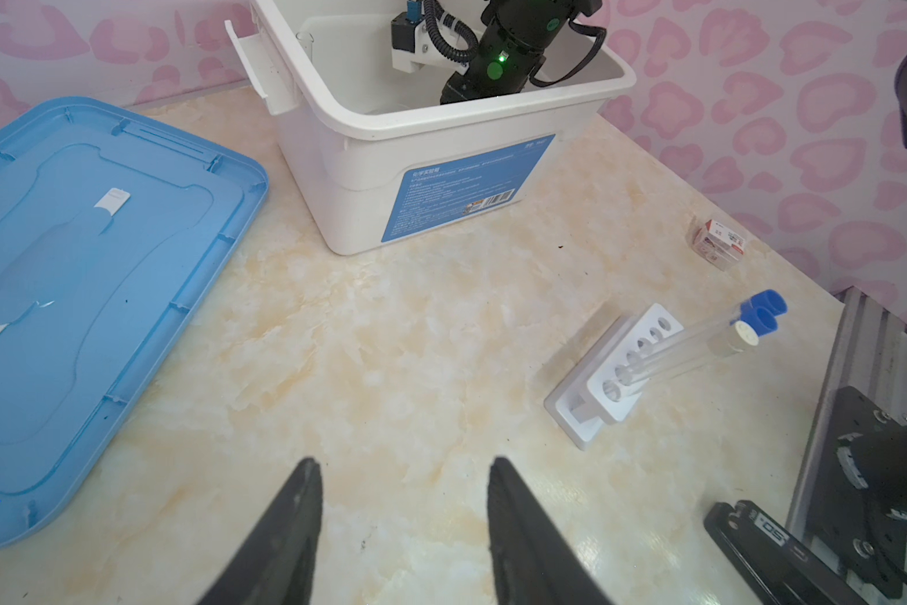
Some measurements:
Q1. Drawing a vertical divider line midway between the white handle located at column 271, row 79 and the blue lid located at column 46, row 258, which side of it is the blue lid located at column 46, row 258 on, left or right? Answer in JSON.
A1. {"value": "left"}

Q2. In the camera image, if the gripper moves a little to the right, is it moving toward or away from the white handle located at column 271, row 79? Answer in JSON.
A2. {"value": "away from"}

